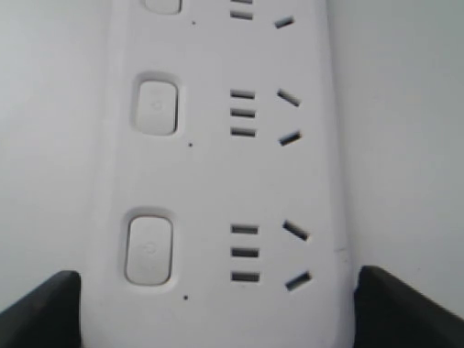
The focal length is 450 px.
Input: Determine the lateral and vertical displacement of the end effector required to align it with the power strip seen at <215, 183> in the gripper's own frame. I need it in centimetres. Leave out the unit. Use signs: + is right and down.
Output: [-0.1, -3.2]
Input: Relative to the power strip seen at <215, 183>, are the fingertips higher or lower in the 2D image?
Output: lower
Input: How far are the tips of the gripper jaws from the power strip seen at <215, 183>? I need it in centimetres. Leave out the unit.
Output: 3.7
